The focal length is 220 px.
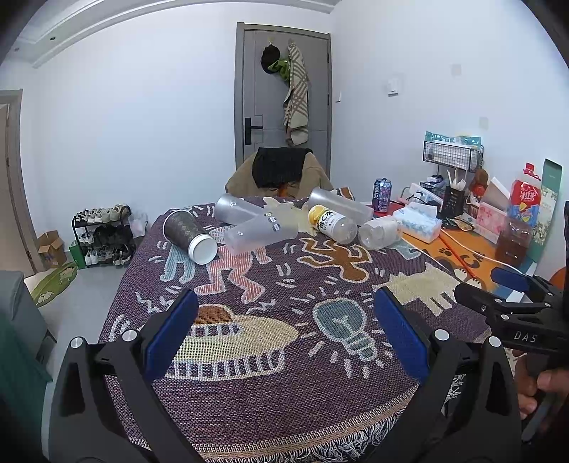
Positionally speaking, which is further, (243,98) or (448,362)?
(243,98)

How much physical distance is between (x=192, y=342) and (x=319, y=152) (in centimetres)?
197.4

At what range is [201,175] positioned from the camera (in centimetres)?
175.5

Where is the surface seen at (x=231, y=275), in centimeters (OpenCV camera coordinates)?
(-10.0, 8.9, 39.5)

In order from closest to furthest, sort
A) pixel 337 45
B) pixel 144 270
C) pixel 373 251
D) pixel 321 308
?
pixel 321 308 < pixel 144 270 < pixel 373 251 < pixel 337 45

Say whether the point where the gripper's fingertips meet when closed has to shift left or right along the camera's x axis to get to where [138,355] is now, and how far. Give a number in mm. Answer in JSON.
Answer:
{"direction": "left", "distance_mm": 54}

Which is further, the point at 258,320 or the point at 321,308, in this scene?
the point at 321,308

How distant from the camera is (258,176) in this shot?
1.194 m

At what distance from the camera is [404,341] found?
2.89 inches

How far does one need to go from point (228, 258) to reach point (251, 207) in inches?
6.94

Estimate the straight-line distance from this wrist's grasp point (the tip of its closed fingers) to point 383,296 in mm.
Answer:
59

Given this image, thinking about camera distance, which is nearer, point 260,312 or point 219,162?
point 260,312

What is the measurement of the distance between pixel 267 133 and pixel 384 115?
3.246ft

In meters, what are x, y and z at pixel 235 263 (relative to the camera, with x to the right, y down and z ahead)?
(-0.101, 0.071, 0.438)

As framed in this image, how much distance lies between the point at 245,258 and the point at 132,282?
0.241 meters

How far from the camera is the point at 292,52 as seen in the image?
4.719ft

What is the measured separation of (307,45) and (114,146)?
1.959 meters

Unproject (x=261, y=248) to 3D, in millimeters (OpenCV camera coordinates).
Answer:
(-53, 44, 493)

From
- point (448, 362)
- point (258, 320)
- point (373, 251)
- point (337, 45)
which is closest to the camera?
point (448, 362)

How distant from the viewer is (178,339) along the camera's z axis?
0.081 m

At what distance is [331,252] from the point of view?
0.475 meters

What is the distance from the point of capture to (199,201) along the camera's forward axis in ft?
6.038

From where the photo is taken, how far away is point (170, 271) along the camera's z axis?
39.8 cm

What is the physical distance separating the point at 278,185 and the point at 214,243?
81.6cm

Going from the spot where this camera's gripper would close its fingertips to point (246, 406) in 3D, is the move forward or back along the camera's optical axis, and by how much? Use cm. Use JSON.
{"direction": "forward", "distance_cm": 4.5}

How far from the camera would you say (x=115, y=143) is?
1.378 m

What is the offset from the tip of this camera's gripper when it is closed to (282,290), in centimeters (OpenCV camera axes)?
(-0.3, 7.0, 23.2)
